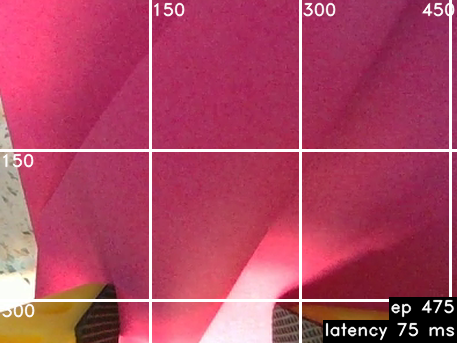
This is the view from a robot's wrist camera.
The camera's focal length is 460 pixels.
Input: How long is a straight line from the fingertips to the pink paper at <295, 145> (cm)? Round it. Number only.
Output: 5
